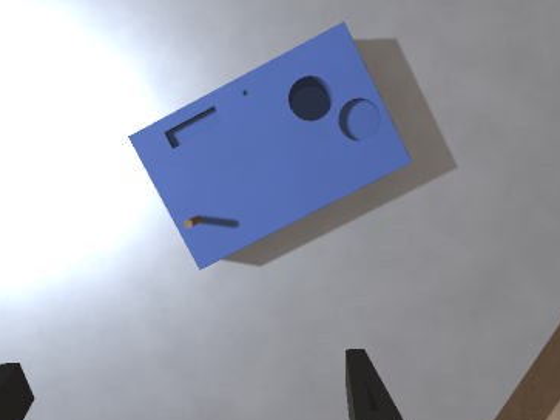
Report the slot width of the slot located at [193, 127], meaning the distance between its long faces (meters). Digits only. 0.017
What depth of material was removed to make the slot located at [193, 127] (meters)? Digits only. 0.008
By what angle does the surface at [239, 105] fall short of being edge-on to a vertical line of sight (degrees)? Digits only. 90
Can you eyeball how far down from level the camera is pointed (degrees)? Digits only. 84
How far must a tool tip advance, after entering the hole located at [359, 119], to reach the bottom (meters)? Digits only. 0.010
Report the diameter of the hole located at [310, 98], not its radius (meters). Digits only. 0.040
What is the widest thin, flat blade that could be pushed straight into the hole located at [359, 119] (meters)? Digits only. 0.038
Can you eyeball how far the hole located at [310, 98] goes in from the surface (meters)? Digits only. 0.052
